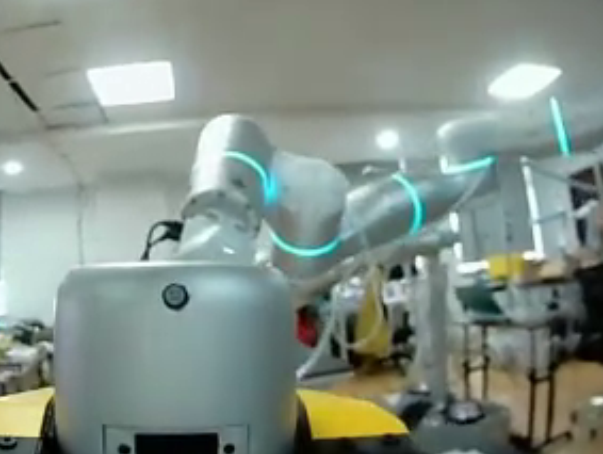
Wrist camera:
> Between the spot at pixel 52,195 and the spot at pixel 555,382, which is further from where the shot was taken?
the spot at pixel 52,195
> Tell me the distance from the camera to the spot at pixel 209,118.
~3.96m
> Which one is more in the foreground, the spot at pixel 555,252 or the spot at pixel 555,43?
the spot at pixel 555,43
